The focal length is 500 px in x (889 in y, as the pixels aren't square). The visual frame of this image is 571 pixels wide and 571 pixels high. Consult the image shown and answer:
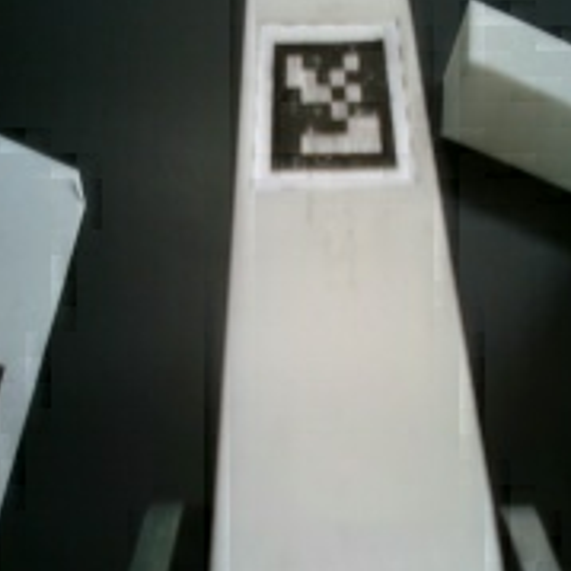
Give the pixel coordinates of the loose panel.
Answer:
(333,371)

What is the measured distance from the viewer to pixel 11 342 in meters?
0.185

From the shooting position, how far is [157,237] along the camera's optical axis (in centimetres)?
20.4

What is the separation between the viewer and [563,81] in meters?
0.210

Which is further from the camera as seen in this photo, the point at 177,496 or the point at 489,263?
the point at 489,263

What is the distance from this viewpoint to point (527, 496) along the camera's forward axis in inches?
7.57

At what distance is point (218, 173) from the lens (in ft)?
0.707

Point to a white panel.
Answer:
(333, 339)

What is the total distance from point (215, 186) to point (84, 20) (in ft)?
0.246

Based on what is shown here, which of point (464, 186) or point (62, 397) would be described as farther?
point (464, 186)

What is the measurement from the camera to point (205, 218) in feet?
0.685

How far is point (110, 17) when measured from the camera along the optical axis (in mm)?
231

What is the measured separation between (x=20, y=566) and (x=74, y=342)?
0.045 meters

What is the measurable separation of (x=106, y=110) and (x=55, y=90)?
0.021 meters

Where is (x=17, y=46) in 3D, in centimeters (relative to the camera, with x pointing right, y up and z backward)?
(-11.4, 5.7, -22.1)

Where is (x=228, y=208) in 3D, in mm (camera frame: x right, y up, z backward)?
(-24, 18, -212)

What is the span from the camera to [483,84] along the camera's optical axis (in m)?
0.213

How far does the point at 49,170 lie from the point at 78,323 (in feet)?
0.133
